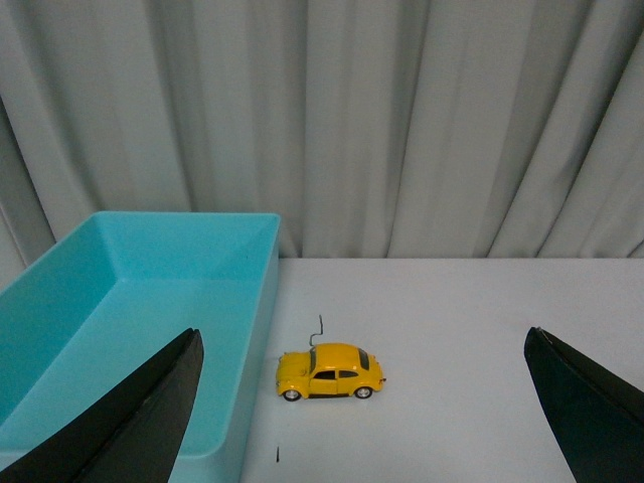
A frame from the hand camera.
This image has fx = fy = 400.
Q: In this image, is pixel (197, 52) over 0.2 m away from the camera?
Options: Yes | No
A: Yes
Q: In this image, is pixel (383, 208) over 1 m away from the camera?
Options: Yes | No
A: No
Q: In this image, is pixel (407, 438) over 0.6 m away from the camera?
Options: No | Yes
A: No
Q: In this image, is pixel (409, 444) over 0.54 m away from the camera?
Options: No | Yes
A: No
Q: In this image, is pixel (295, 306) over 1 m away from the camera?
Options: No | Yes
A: No
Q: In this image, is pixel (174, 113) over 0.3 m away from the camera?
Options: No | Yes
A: Yes
